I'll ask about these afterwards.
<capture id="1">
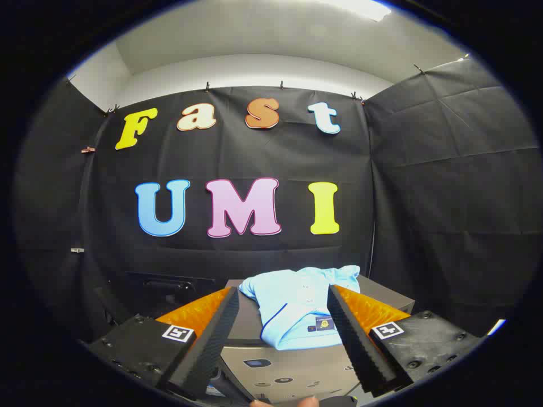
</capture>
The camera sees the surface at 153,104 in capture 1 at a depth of 36 inches.
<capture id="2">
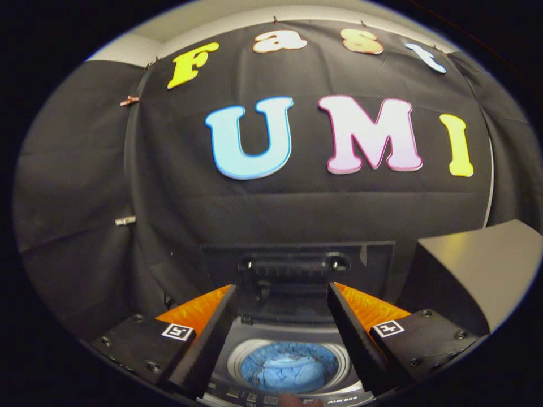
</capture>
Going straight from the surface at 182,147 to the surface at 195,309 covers 29 inches.
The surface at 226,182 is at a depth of 25 inches.
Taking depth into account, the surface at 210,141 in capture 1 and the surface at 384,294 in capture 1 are 41 inches apart.
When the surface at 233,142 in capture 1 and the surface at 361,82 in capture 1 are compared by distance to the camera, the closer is the surface at 233,142 in capture 1.
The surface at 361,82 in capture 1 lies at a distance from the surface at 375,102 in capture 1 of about 22 inches.
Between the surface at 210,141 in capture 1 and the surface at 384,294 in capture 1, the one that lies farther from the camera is the surface at 210,141 in capture 1.
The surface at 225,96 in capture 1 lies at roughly 38 inches from the camera.
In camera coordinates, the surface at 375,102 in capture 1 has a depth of 35 inches.
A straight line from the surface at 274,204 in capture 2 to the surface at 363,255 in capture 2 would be 15 inches long.
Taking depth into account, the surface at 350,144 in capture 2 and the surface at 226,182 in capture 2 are 18 inches apart.
